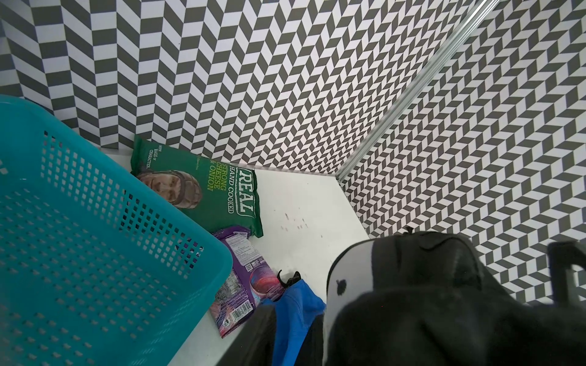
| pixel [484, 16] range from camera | 527 millimeters |
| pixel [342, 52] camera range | 465 millimeters |
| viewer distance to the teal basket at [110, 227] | 323 millimeters |
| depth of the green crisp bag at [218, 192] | 473 millimeters |
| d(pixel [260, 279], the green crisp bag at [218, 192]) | 208 millimeters |
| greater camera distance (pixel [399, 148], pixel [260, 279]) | Pixel [399, 148] |
